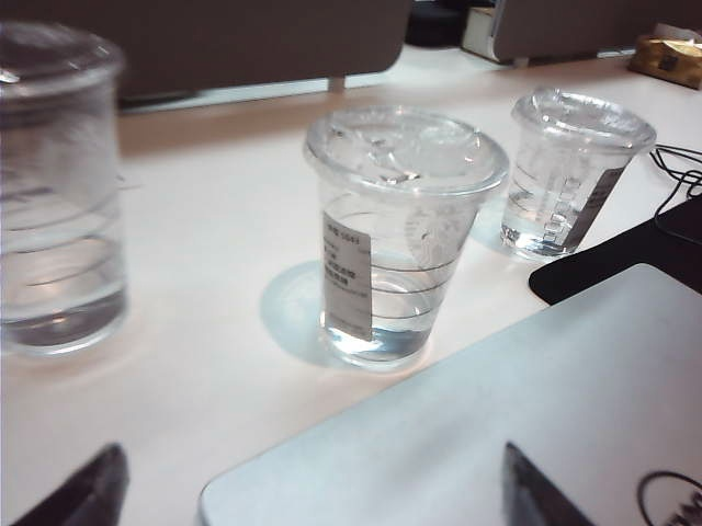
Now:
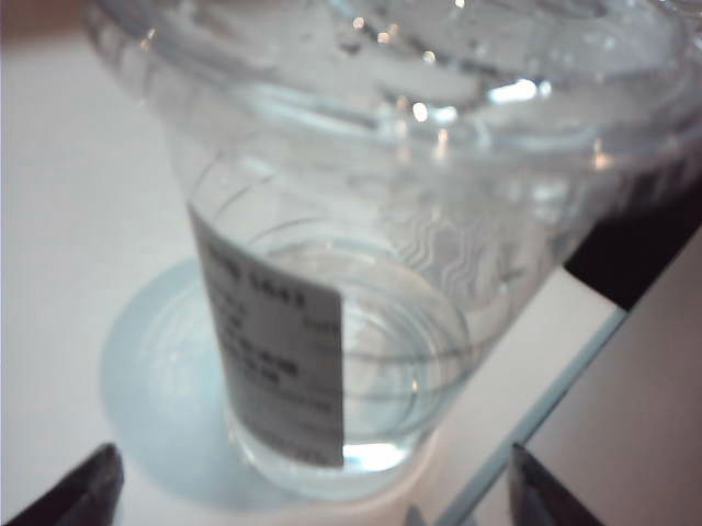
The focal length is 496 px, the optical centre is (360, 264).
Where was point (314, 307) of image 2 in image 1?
[362, 243]
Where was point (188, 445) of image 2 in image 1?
[300, 339]
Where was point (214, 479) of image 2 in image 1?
[312, 354]
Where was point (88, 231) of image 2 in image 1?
[253, 242]
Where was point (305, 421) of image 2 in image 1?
[356, 305]
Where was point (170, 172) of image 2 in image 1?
[296, 216]
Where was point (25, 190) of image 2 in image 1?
[221, 219]
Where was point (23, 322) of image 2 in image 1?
[224, 280]
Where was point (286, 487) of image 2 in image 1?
[346, 362]
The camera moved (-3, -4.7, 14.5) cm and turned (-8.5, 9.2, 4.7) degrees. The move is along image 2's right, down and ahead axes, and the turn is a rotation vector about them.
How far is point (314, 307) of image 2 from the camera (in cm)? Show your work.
Match in image 1: (362, 243)
Lens distortion: small
With the camera's turn undone = (362, 243) rotated by (8.5, -9.2, -4.7) degrees = (276, 171)
Disparity in y = 171 - 307 = -136 px
Pixels from centre = 171 - 264 = -93 px
Depth = (focal length * move down - pixels from centre * move ahead) / disparity = (496 * (-4.7) - (-93) * 14.5) / (-136) = (-2331.2 - (-1348.5)) / (-136) = -982.7 / (-136) = 7.2 cm
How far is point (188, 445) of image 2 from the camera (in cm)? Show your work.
Match in image 1: (300, 339)
Lens distortion: small
With the camera's turn undone = (300, 339) rotated by (8.5, -9.2, -4.7) degrees = (222, 274)
Disparity in y = 274 - 445 = -171 px
Pixels from centre = 274 - 264 = 10 px
Depth = (focal length * move down - pixels from centre * move ahead) / disparity = (496 * (-4.7) - 10 * 14.5) / (-171) = (-2331.2 - 145) / (-171) = -2476.2 / (-171) = 14.5 cm
